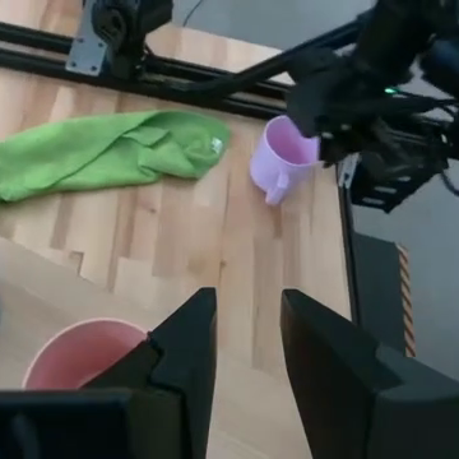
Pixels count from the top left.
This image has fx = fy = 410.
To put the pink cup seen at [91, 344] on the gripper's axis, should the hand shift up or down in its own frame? down
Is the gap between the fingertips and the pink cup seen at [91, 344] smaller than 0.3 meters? yes
